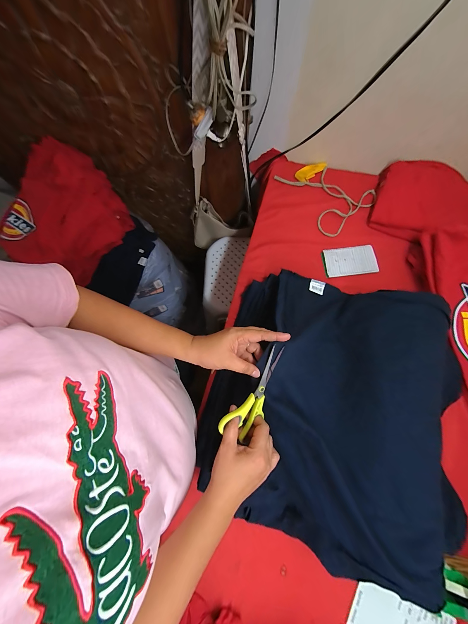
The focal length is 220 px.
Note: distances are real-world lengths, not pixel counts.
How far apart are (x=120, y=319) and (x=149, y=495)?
0.795 ft

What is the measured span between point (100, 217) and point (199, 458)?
799 millimetres

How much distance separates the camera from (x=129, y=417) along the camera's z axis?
23.7cm

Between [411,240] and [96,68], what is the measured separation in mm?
922

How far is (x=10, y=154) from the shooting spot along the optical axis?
0.768 meters

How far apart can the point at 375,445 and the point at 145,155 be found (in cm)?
100.3

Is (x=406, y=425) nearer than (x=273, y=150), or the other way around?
(x=406, y=425)

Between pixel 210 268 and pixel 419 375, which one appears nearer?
pixel 419 375

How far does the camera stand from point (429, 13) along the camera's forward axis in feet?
1.304

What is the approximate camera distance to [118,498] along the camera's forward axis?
0.200m

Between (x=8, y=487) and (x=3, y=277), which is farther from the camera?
(x=3, y=277)

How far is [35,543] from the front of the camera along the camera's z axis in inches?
5.77

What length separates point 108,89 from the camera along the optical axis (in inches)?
22.52

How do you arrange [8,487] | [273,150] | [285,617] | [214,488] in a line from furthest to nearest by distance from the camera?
[273,150], [285,617], [214,488], [8,487]

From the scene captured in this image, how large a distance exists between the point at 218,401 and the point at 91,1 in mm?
860

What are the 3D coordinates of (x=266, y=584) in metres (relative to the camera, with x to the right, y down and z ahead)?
(0.064, 0.543, 0.435)

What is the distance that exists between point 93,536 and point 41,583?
0.034 metres

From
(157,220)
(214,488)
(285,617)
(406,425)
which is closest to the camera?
(214,488)

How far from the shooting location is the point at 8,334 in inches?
7.17

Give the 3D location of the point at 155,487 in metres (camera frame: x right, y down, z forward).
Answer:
(-0.090, 0.200, 0.249)

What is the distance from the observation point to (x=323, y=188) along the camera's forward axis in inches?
27.19

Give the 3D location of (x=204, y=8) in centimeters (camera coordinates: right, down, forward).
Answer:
(-5.1, -53.1, 38.3)

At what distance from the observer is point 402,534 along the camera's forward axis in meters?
0.330
